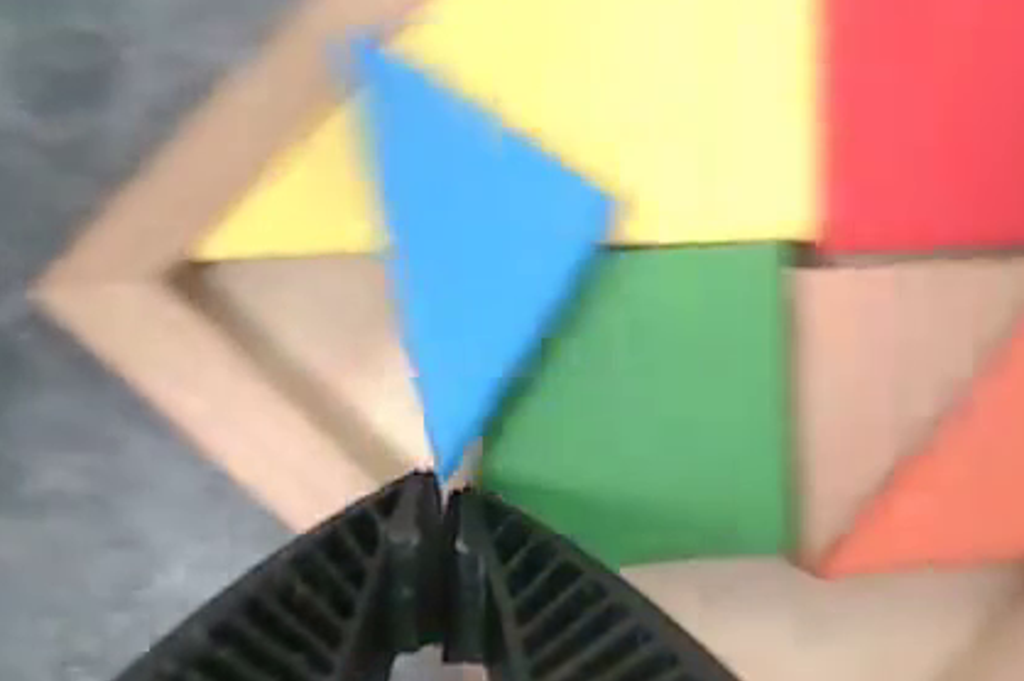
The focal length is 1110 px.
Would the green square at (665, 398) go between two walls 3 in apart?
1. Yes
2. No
1
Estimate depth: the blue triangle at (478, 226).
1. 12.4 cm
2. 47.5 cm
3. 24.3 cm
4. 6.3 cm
1
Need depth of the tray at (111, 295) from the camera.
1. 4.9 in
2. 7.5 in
1
